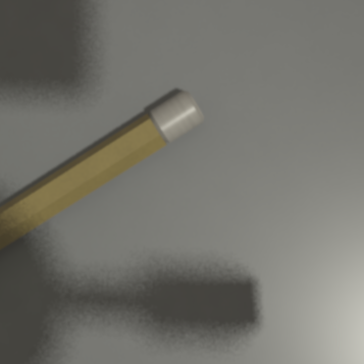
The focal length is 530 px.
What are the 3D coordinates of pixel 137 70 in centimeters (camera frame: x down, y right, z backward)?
(-3.1, -1.2, -14.4)

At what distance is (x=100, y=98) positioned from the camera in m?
0.14

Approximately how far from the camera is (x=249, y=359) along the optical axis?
138 millimetres

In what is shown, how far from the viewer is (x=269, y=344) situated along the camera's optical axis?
0.453 feet

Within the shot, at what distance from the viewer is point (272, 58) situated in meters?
0.14

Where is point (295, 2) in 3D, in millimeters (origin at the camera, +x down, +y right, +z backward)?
(-48, 30, -141)

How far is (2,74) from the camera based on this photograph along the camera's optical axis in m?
0.15

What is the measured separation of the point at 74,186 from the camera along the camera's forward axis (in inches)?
5.31

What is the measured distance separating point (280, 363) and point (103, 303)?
1.95 inches

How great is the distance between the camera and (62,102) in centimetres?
14.6

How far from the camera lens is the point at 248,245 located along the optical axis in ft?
0.46

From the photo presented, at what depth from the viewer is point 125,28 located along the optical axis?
0.14m

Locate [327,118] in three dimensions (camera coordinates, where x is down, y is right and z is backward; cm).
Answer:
(-1.7, 3.8, -13.9)
